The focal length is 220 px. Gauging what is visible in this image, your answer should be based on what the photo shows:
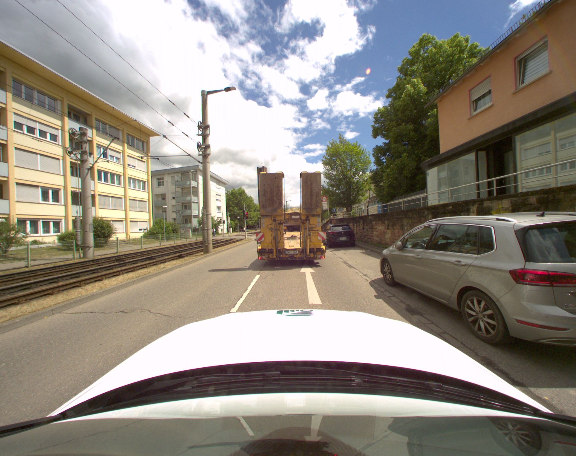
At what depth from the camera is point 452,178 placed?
10896mm

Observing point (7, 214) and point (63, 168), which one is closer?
point (7, 214)

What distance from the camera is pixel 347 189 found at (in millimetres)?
23701

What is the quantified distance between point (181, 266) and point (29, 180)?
767 inches

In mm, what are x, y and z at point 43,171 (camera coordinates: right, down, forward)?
(-20234, -4594, 18832)

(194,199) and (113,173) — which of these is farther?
(194,199)

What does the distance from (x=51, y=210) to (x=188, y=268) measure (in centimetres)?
2008

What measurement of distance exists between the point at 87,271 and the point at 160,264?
8.27ft

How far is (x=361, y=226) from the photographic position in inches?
637

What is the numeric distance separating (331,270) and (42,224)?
966 inches

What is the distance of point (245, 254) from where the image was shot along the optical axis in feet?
40.4

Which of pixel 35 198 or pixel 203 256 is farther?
pixel 35 198

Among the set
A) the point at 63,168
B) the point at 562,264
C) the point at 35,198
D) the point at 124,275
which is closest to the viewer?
the point at 562,264

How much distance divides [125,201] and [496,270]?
32.4 metres

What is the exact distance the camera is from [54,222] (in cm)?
1997

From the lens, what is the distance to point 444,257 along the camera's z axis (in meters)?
3.39

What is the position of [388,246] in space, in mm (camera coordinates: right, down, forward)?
(2496, 450, 5516)

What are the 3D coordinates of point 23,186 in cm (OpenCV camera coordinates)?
(-2045, -317, 1764)

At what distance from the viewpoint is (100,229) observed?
18458 millimetres

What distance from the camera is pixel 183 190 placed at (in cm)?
4654

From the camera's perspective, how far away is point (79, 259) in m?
13.3

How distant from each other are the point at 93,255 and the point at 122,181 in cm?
1620

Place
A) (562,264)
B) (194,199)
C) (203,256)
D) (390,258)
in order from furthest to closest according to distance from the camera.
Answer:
(194,199) → (203,256) → (390,258) → (562,264)
